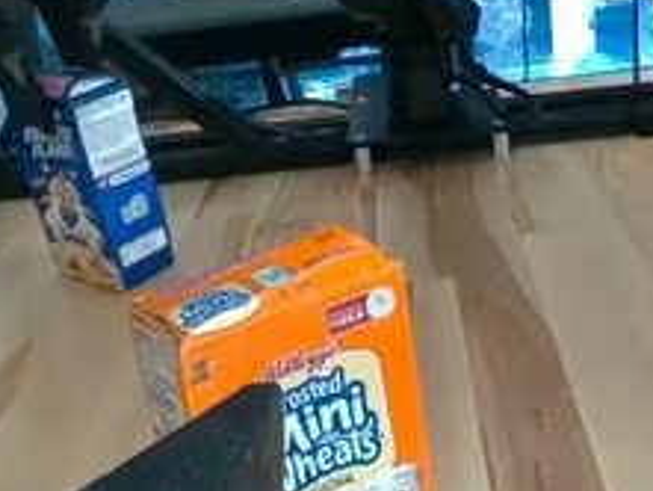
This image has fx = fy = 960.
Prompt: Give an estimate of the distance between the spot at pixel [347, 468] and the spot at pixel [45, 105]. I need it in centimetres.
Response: 35.4 cm

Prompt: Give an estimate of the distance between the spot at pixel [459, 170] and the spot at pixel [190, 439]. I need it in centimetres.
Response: 64.4 cm

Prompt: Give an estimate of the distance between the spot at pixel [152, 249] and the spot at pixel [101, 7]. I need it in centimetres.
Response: 14.5 cm

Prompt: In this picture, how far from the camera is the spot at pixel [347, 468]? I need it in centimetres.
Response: 29.2 cm

